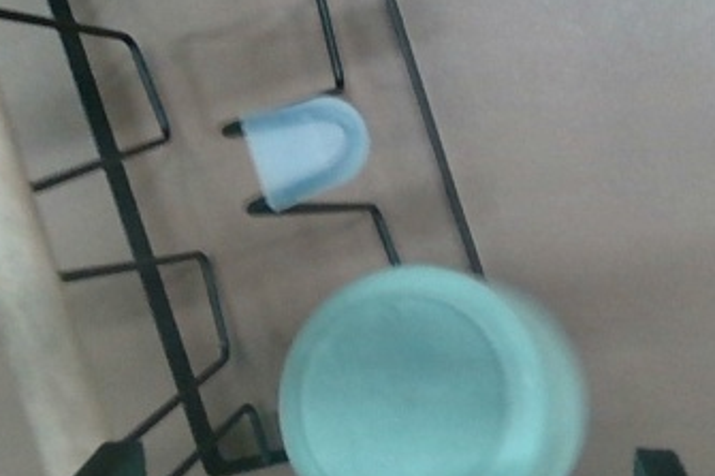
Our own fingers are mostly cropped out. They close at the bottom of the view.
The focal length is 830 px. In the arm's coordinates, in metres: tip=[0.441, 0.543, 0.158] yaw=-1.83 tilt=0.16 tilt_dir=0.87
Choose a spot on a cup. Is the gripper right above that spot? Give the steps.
Cup: at (430, 402)
Where the gripper would land: (438, 382)
Gap right in the image ~ -0.003 m
Gap up in the image ~ -0.006 m
Image right, in the arm's axes = (cos(yaw), sin(yaw)) = (cos(-1.83), sin(-1.83)) = (-0.256, -0.967)
Image up, in the arm's axes = (-sin(yaw), cos(yaw)) = (0.967, -0.256)
Move = gap right * image right + gap up * image up = -0.003 * (-0.256, -0.967) + (-0.006) * (0.967, -0.256) = (-0.005, 0.004) m
New position = tip + move = (0.441, 0.543) + (-0.005, 0.004) = (0.436, 0.547) m
Distance to move = sqrt((-0.005)**2 + 0.004**2) = 0.006 m
Lined up (within 0.02 m)? 0.006 < 0.02, so yes
